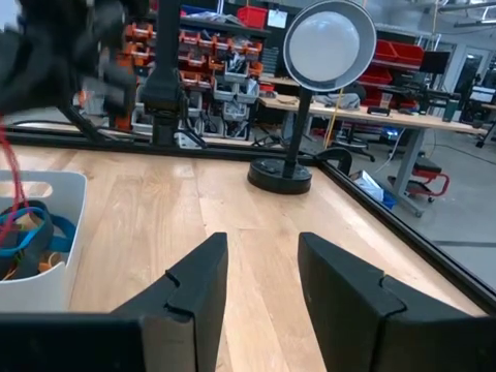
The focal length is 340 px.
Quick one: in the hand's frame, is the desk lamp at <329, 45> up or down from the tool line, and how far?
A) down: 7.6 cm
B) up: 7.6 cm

B

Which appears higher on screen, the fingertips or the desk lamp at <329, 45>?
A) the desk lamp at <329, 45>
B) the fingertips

A

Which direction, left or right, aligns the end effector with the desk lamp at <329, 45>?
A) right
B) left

A

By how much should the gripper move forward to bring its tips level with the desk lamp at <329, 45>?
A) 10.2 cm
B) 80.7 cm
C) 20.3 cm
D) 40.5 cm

D

